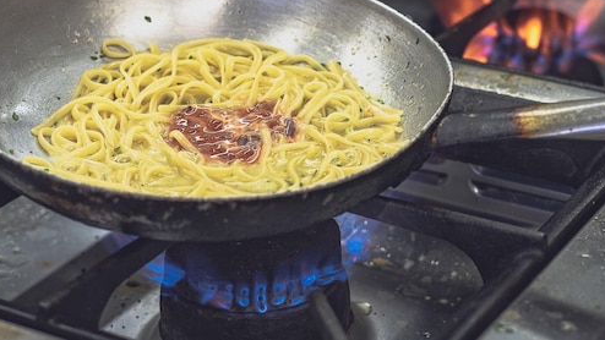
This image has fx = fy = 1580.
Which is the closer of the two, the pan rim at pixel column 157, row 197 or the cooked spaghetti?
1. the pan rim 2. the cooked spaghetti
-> 1
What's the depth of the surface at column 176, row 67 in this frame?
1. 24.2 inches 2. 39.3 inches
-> 2
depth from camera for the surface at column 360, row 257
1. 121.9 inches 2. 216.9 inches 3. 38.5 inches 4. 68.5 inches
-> 3
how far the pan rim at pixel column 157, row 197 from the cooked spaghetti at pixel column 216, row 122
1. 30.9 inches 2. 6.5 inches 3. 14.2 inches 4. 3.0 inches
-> 2
